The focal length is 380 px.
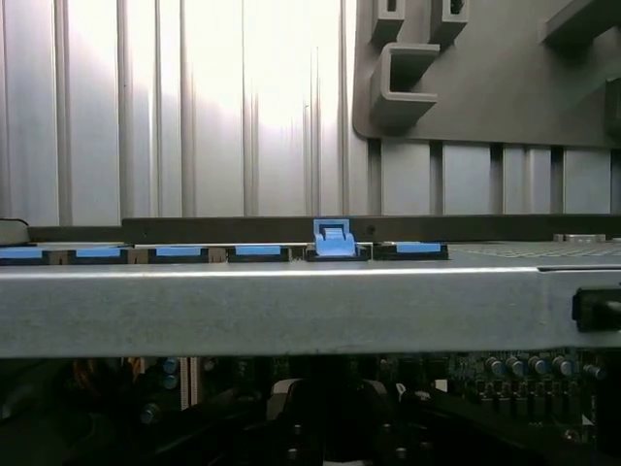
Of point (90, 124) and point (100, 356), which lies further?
point (90, 124)

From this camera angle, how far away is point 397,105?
204 mm

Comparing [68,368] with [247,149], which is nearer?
[68,368]

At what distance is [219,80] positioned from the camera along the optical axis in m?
0.240

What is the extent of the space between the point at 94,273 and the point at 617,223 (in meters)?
0.278

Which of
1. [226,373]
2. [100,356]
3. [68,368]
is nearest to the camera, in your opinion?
[100,356]

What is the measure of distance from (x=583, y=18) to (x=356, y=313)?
24.2 cm

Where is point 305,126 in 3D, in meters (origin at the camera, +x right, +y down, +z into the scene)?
(-0.003, -0.070, 0.242)

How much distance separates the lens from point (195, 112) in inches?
9.45

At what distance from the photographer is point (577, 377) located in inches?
8.96

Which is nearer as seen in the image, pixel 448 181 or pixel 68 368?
pixel 68 368

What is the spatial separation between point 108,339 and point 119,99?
211mm

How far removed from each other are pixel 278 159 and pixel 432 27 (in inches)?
4.81

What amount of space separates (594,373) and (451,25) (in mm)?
221

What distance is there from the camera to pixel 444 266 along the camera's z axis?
8.0 centimetres

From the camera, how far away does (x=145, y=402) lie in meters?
0.225

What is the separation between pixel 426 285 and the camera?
0.248 feet

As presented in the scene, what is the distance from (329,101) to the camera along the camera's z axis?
9.53 inches

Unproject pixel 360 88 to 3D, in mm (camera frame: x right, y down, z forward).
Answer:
(32, -93, 239)

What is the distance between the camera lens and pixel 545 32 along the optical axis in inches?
9.28

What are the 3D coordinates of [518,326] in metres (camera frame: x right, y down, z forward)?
(0.042, 0.018, 0.076)

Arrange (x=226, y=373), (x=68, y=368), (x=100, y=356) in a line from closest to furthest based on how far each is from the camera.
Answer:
(x=100, y=356), (x=68, y=368), (x=226, y=373)
